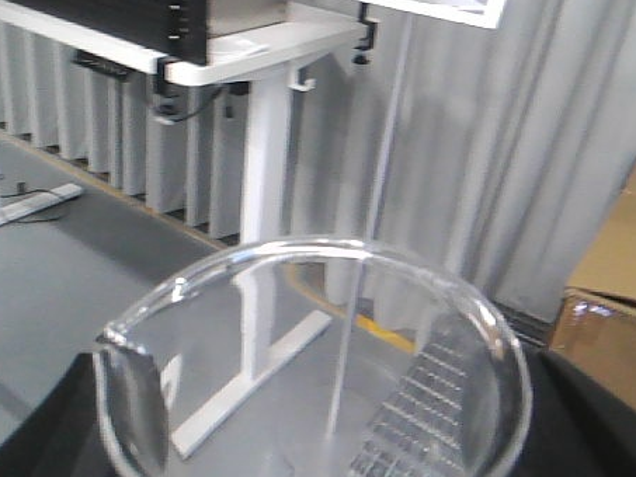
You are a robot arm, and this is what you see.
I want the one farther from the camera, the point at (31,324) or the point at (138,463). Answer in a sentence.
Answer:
Comparing the point at (31,324) with the point at (138,463), the object at greater depth is the point at (31,324).
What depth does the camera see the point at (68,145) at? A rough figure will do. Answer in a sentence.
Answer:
In camera coordinates, the point at (68,145) has a depth of 259 centimeters.
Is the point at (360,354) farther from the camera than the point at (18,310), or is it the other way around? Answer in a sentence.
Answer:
Of the point at (360,354) and the point at (18,310), the one farther from the camera is the point at (18,310).
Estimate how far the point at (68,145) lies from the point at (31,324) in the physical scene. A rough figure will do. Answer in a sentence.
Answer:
The point at (31,324) and the point at (68,145) sit about 98 centimeters from each other.
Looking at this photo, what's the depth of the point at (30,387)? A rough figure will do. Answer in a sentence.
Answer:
The camera sees the point at (30,387) at a depth of 163 centimeters.
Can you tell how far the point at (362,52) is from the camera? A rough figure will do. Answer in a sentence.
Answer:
The camera sees the point at (362,52) at a depth of 148 centimeters.
